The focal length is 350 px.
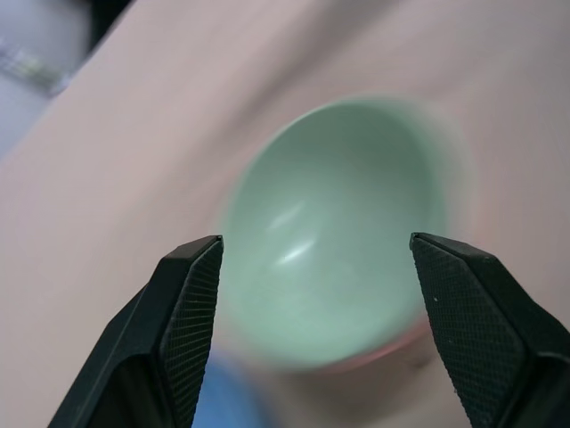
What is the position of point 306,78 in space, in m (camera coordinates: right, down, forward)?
(0.017, -0.106, 0.271)

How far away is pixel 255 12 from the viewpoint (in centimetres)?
32.9

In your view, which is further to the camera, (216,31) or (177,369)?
(216,31)

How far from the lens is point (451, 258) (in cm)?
8.1

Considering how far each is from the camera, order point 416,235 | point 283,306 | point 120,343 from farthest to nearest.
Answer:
point 283,306 > point 416,235 > point 120,343

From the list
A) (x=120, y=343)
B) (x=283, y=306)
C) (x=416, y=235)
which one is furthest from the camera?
(x=283, y=306)

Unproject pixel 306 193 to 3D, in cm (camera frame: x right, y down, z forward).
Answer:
(1.4, -1.4, 22.5)

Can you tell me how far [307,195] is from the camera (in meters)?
0.226

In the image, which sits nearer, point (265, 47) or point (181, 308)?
point (181, 308)

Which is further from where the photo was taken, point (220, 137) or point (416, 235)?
point (220, 137)

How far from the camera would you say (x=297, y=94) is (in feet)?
0.892

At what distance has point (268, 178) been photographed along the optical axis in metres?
0.231

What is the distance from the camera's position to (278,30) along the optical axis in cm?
30.4

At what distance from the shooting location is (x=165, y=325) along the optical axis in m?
0.063

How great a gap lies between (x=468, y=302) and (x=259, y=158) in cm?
17.4

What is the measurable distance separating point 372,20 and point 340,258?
0.576 feet

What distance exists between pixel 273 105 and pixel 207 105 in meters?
0.083

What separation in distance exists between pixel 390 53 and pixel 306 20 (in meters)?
0.091

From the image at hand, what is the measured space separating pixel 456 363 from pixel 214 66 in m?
0.340

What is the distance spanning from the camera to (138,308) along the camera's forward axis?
66 mm

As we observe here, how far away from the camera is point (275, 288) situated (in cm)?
21.2

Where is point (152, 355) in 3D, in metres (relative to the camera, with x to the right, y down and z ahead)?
(-0.022, 0.023, 0.058)

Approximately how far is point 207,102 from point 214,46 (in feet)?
0.214
